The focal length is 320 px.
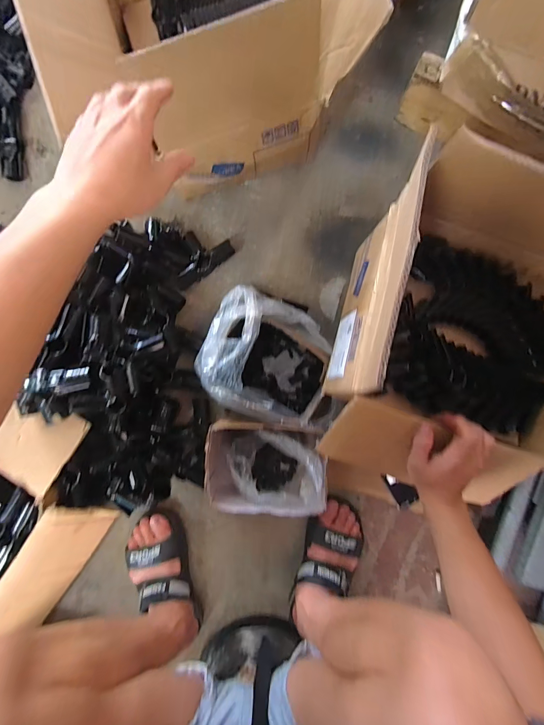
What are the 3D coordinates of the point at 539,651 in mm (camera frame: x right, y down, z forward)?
(286, 310, 347)

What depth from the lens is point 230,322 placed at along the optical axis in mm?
532

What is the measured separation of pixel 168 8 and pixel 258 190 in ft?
1.043

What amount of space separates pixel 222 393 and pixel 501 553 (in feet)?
1.940

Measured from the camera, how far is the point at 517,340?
0.490 meters

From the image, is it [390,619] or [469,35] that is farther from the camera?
[469,35]

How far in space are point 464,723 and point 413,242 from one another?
0.387m

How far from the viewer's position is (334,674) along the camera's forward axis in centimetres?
35.6

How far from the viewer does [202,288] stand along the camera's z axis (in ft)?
2.100

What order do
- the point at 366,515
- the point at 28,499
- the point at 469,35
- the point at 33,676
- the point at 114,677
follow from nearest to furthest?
the point at 33,676 → the point at 114,677 → the point at 469,35 → the point at 28,499 → the point at 366,515

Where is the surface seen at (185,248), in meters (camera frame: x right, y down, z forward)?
(-0.167, -0.220, 0.624)

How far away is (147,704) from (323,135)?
940mm

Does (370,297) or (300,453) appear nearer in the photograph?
(370,297)

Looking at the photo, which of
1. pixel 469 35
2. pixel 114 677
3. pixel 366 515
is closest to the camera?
pixel 114 677

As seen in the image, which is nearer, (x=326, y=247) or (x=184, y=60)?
(x=184, y=60)

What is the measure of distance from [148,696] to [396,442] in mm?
435

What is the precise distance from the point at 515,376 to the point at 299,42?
0.566 metres

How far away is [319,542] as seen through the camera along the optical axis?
59.0 cm

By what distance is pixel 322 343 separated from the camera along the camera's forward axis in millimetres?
575

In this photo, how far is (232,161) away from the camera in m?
0.565

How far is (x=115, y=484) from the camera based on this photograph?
0.575m

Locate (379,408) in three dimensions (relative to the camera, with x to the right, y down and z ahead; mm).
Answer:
(143, 61, 430)

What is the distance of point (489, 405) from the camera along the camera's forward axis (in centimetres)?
48.2
